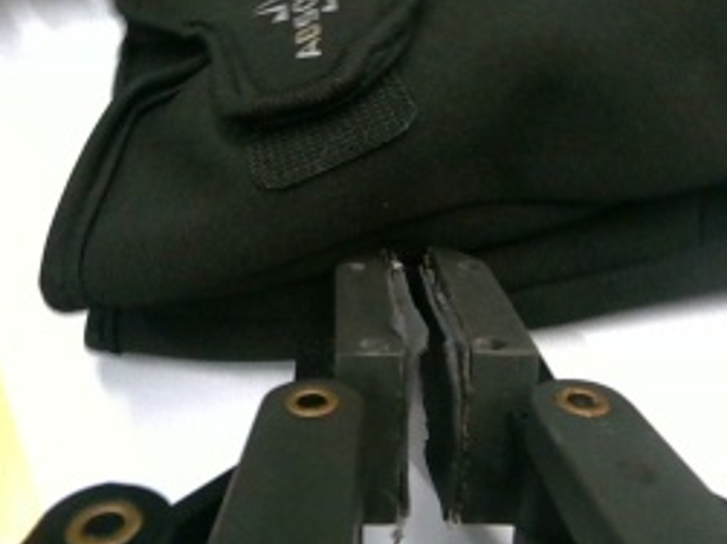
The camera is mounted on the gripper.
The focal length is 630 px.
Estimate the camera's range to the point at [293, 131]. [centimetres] Approximately 11 cm.
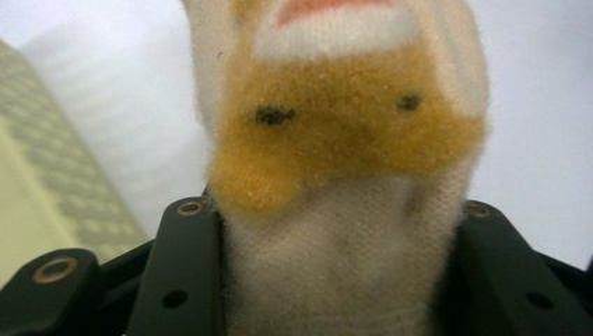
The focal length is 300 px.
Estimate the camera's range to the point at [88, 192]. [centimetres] Approximately 17 cm.
